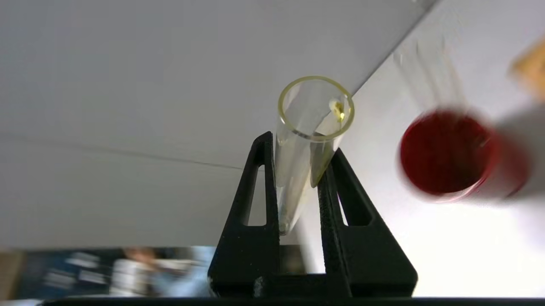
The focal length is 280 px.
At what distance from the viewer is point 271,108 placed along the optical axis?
463 mm

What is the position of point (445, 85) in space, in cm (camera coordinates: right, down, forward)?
(21.2, -7.9, 32.9)

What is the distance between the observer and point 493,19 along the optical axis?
296mm

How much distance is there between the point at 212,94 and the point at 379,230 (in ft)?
1.236

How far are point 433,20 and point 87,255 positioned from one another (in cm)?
141.3

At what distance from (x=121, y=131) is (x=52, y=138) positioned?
10.4cm

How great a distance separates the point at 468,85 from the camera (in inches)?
12.05

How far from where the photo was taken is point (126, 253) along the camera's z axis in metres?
1.190

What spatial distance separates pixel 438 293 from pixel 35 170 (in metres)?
0.638

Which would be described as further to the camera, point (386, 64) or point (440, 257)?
point (386, 64)

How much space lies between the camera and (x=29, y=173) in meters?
0.483

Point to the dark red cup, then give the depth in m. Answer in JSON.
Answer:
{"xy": [447, 153], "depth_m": 0.279}

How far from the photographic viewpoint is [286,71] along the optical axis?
1.336ft

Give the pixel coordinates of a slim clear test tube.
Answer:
(294,178)

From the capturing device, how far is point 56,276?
111.6 centimetres

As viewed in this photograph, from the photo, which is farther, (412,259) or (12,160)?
(12,160)

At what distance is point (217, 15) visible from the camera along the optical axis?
327 millimetres

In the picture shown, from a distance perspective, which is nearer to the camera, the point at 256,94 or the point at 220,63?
the point at 220,63

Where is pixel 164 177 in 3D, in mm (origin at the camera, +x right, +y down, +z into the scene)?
(-215, 53, 559)
